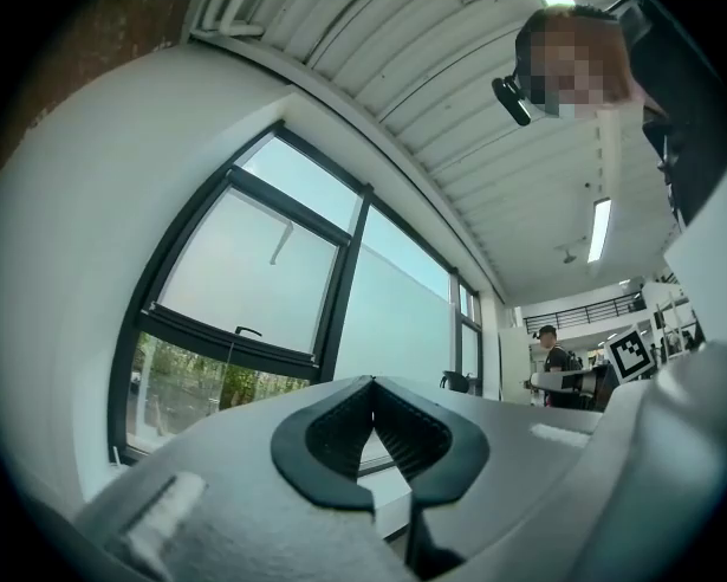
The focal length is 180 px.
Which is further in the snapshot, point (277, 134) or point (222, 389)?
point (277, 134)

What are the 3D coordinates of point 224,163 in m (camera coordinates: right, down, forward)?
(-0.711, -0.642, 0.650)

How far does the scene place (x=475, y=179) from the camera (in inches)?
53.21

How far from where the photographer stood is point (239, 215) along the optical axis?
780mm

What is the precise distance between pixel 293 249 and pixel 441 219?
1.43 m

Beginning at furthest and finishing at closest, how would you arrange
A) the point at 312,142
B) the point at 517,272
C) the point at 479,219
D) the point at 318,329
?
the point at 517,272, the point at 479,219, the point at 312,142, the point at 318,329

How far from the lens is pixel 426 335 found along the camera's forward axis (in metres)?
1.56

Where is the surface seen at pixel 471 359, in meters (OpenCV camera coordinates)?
(1.451, 0.928, 2.106)

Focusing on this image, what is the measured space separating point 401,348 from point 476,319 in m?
1.89

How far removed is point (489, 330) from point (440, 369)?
1328 mm

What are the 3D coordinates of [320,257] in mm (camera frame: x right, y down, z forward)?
(-260, -206, 1060)

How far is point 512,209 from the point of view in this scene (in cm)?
149.9

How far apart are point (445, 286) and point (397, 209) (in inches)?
44.73

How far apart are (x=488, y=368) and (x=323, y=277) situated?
255.1 cm

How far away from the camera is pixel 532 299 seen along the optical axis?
2.60 metres

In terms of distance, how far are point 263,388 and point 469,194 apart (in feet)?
7.40

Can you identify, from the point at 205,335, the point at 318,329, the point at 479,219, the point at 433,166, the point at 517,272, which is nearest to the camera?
the point at 205,335

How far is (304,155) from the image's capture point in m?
1.14

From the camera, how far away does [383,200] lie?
151.4 cm

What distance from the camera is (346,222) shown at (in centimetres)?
128.7

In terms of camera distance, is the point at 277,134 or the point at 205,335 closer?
the point at 205,335

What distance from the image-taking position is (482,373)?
2.13m

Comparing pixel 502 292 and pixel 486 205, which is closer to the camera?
pixel 486 205
